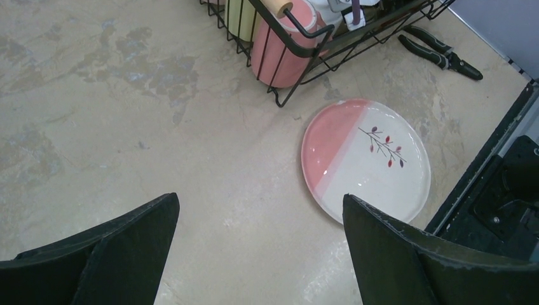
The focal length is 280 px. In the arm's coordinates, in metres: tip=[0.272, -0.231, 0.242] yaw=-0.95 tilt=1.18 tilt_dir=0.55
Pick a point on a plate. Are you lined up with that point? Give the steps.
Plate: pixel (363, 152)
Where the gripper would land, going straight down: (237, 229)
Gap right in the image ≈ 0.188 m
Gap up in the image ≈ 0.117 m
Image right, in the arm's axes = (cos(yaw), sin(yaw)) = (cos(-0.95), sin(-0.95)) = (0.582, -0.813)
Image up, in the arm's axes = (-sin(yaw), cos(yaw)) = (0.813, 0.582)
Move = gap right × image right + gap up × image up = 0.188 × (0.582, -0.813) + 0.117 × (0.813, 0.582) = (0.205, -0.085) m
Goal = tip + move = (0.272, -0.231) + (0.205, -0.085) = (0.477, -0.316) m
Length of the move = √(0.205² + (-0.085)²) = 0.222 m
Lined up (within 0.02 m)? 0.222 ≥ 0.02, so no
